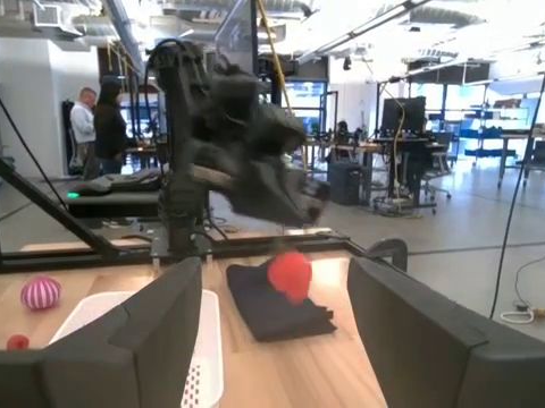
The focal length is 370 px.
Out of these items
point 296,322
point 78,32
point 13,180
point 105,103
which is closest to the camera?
point 296,322

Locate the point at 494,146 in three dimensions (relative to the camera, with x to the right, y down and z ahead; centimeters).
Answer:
(301.1, -78.0, 520.8)

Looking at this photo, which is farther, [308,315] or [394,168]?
[394,168]

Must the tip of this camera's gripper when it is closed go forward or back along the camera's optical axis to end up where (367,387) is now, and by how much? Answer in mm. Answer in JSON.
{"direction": "forward", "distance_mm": 284}

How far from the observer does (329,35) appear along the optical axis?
4.987m

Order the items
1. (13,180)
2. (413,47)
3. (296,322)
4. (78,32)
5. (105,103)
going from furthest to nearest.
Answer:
(413,47)
(78,32)
(105,103)
(13,180)
(296,322)

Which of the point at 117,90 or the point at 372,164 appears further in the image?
the point at 372,164

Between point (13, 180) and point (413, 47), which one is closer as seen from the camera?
point (13, 180)

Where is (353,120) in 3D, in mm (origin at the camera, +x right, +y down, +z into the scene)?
(1157, -1201, 5397)

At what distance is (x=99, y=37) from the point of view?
4885 mm

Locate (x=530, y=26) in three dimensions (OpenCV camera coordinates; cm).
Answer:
(319.7, -220.7, 478.7)

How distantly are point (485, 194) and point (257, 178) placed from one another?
19.006ft

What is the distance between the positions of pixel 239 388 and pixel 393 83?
5523mm

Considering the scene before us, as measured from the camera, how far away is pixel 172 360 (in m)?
0.074

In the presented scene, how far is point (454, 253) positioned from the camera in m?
3.630

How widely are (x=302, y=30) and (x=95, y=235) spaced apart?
4.937 meters

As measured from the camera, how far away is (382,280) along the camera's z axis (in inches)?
3.52

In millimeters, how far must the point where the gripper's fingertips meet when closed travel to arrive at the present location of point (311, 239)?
770

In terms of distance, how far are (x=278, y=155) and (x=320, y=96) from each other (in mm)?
5132

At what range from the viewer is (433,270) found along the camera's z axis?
321.8cm

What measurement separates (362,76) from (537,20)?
2.108 m

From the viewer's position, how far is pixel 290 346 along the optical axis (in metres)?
0.462

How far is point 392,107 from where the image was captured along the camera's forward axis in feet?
15.777

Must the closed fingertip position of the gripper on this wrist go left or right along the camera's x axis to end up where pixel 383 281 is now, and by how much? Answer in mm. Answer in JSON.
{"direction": "right", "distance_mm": 24}

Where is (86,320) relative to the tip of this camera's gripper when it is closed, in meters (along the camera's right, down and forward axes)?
(-0.197, 0.103, 0.259)

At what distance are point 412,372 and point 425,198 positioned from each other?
5.466m

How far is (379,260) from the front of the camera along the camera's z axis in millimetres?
735
